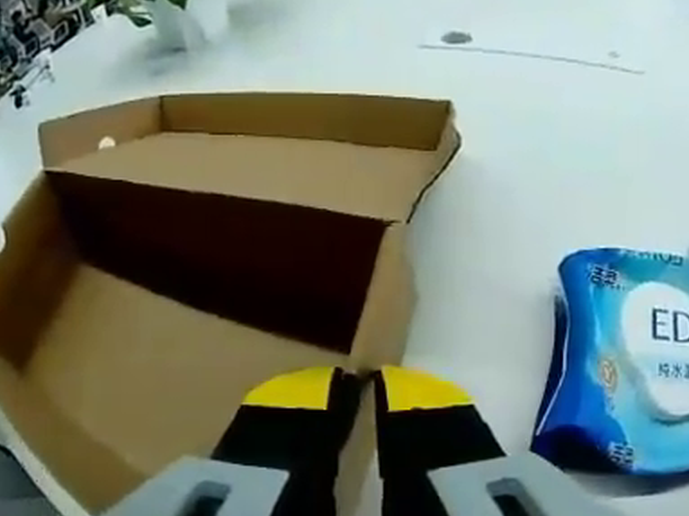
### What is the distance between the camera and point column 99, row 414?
Depth: 197 millimeters.

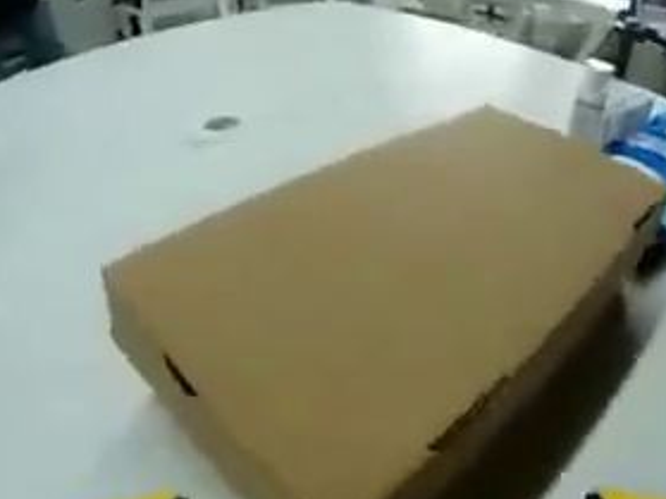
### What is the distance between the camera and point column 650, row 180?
Depth: 280 millimeters.

